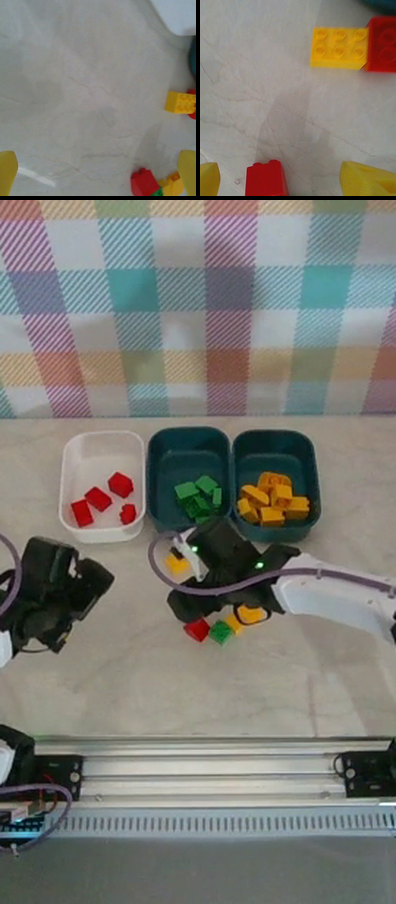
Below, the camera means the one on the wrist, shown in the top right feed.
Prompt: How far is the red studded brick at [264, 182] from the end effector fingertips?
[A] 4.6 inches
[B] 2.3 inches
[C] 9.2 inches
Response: [B] 2.3 inches

